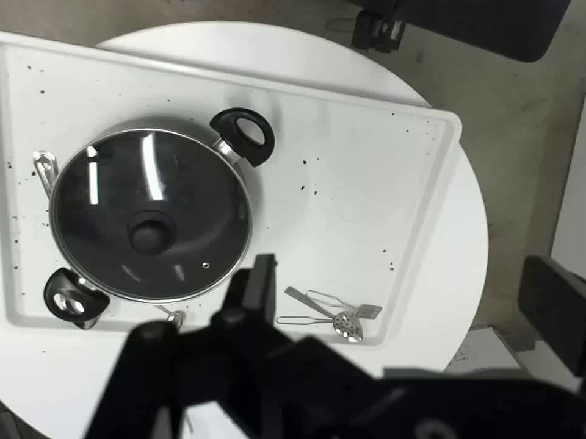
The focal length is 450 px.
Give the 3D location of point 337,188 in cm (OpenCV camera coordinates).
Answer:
(7.1, -5.0, 70.5)

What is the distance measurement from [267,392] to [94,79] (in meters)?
0.615

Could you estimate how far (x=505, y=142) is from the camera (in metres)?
1.455

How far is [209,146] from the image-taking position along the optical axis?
0.560m

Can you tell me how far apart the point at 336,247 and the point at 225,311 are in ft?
2.095

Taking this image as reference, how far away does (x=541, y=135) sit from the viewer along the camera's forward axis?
1.456 metres

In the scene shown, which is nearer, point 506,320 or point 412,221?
point 412,221

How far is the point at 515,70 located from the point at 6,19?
1.460 meters

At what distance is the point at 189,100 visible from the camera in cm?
63.0

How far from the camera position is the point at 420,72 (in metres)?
1.327

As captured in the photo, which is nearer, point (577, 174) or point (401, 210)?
point (401, 210)

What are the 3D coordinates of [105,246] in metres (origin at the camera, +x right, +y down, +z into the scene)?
(-0.250, 0.035, 0.610)

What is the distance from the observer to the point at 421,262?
2.501ft

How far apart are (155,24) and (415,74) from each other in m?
0.759

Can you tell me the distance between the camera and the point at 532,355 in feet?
5.999

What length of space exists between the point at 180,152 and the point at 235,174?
7.5 cm

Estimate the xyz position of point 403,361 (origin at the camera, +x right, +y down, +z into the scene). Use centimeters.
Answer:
(21.8, 27.9, 86.9)

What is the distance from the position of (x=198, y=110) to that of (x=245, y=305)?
1.828 ft

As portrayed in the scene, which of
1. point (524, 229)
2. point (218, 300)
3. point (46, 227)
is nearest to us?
point (46, 227)

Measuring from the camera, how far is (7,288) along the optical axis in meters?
0.713

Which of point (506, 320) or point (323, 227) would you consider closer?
point (323, 227)

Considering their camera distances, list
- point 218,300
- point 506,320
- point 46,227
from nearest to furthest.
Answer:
1. point 46,227
2. point 218,300
3. point 506,320

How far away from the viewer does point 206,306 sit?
0.776 m
